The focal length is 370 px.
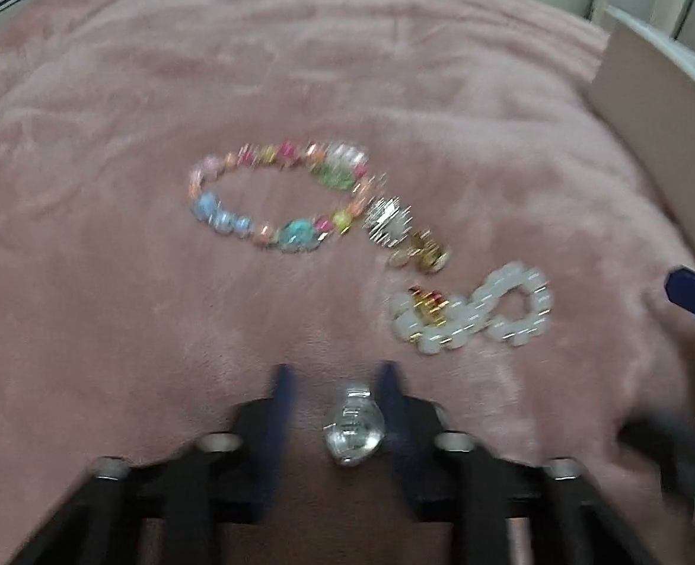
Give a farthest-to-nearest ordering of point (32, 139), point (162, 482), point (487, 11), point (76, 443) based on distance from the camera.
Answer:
point (487, 11) > point (32, 139) > point (76, 443) > point (162, 482)

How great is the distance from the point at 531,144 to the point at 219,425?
22.0 centimetres

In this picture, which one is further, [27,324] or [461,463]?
[27,324]

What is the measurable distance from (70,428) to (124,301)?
0.05 metres

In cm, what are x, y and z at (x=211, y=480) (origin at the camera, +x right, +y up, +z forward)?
(-2.8, -4.2, 6.5)

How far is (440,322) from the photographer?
0.13 metres

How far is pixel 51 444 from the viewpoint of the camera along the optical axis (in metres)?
0.09

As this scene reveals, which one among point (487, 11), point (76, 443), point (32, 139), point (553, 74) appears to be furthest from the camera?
point (487, 11)

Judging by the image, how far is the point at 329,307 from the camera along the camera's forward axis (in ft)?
0.43

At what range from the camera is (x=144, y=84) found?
0.617 ft

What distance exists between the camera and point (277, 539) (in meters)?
0.09

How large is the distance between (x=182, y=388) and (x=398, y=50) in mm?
263

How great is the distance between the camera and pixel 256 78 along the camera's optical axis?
0.651 ft

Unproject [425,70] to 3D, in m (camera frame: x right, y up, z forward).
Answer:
(0.057, 0.150, 0.223)

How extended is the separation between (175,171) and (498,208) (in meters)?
0.15

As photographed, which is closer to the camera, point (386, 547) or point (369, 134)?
point (386, 547)

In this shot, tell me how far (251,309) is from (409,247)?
68 millimetres

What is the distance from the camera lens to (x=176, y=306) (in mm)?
121

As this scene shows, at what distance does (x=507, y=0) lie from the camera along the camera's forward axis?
338 mm

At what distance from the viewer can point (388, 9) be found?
27.2 cm

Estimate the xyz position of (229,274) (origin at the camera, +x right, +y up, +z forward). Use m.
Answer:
(-0.044, 0.003, 0.131)

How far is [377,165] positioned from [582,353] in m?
0.13

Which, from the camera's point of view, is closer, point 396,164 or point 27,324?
point 27,324
